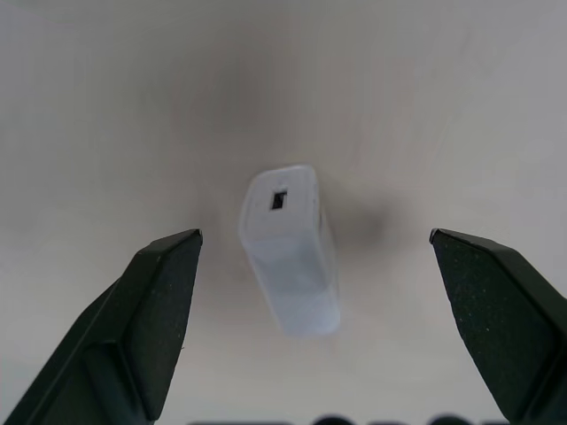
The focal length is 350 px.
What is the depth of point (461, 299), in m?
0.088
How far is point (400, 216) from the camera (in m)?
0.118
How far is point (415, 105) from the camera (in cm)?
9.8
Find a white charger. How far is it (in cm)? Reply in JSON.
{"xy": [291, 247], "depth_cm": 9.2}
